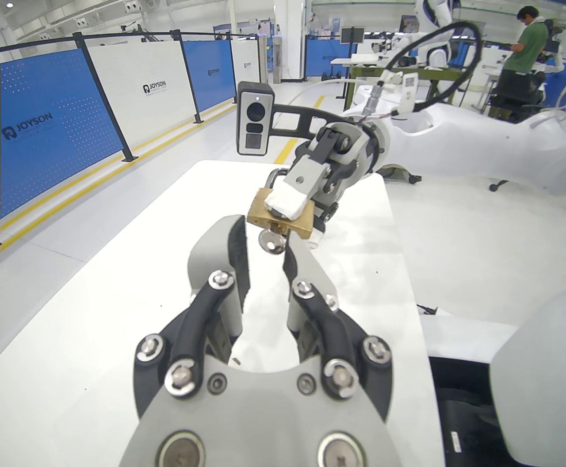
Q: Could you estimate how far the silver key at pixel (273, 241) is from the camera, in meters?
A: 0.137
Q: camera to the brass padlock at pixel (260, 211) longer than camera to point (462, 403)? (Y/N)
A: N
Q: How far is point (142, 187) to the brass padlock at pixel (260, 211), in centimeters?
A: 210.6
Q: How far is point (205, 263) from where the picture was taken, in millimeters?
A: 94
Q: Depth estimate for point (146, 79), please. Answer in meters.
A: 2.264
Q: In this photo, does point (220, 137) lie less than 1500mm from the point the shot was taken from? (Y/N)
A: N
